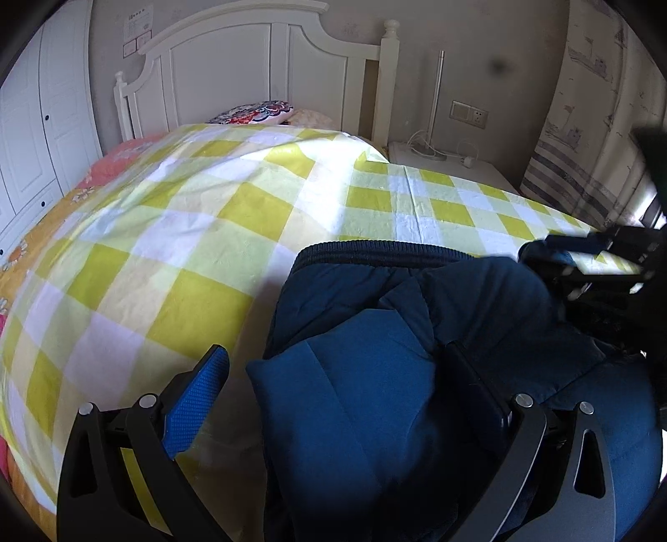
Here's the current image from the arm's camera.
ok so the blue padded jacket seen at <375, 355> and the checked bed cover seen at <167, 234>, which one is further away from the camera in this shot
the checked bed cover
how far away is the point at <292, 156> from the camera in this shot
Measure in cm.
29.2cm
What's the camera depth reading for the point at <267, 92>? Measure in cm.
87.1cm
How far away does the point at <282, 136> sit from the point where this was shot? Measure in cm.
32.8cm
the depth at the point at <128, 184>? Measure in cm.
23.2cm
